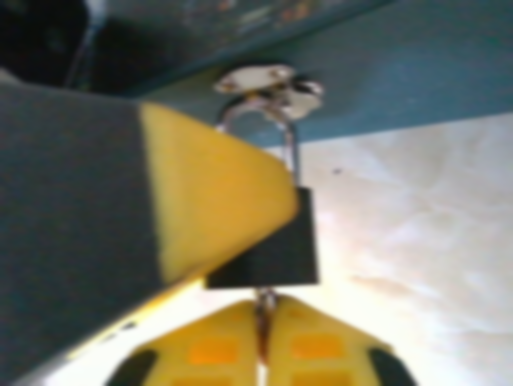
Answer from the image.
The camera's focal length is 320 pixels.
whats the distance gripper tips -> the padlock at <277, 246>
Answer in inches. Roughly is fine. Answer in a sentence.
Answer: I estimate 1 inch.
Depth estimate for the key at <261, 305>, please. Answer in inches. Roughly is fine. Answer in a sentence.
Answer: It's about 3 inches away.
